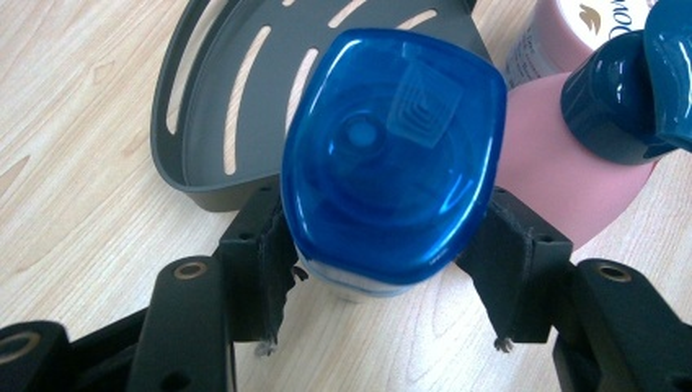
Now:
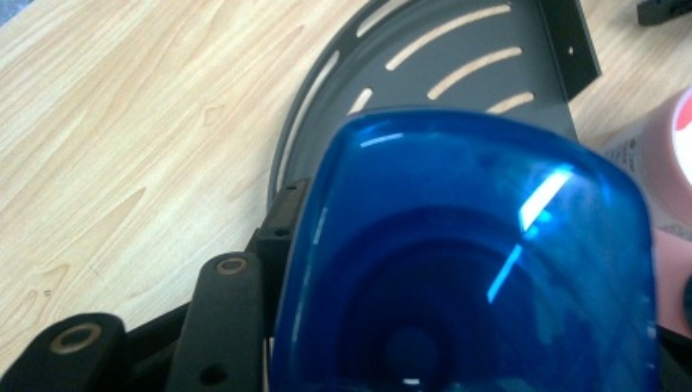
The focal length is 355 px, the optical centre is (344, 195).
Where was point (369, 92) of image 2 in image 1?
[268, 29]
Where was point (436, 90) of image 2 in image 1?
[337, 18]
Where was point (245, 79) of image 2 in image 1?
[136, 33]
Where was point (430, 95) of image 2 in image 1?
[330, 24]
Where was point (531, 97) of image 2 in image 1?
[433, 13]
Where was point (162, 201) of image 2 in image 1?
[50, 166]
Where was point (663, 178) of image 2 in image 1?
[558, 45]
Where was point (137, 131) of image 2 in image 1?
[18, 98]
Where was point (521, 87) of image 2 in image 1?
[423, 5]
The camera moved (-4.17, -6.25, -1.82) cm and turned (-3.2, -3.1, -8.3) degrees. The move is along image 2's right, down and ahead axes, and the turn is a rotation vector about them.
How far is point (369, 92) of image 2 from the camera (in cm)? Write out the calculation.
Match in image 1: (268, 29)
Lens distortion: small
Without the rotation = (268, 29) rotated by (3.2, 3.1, 8.3) degrees = (313, -2)
Shift in y = -2 − 92 = -94 px
Pixels from centre = -2 − 195 = -197 px
Depth = (focal length × move down − pixels from centre × move ahead) / shift = (355 × (-6.25) − (-197) × (-1.82)) / (-94) = (-2218.75 − 358.54) / (-94) = -2577.29 / (-94) = 27.4 cm
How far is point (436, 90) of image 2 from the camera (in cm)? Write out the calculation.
Match in image 1: (337, 18)
Lens distortion: small
Without the rotation = (337, 18) rotated by (3.2, 3.1, 8.3) degrees = (384, -6)
Shift in y = -6 − 90 = -96 px
Pixels from centre = -6 − 195 = -201 px
Depth = (focal length × move down − pixels from centre × move ahead) / shift = (355 × (-6.25) − (-201) × (-1.82)) / (-96) = (-2218.75 − 365.82) / (-96) = -2584.57 / (-96) = 26.9 cm
